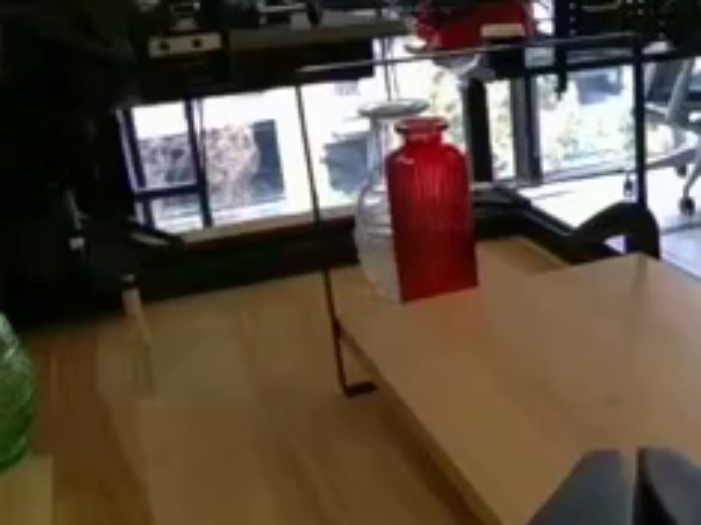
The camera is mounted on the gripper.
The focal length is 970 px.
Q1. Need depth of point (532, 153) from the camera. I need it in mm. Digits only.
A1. 3711

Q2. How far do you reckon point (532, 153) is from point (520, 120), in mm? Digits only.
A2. 144

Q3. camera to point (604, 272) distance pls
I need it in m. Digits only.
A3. 0.567

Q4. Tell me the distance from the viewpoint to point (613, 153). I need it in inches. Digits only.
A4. 148.9

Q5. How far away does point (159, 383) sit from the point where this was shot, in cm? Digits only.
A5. 60.9

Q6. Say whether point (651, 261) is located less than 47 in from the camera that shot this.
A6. yes

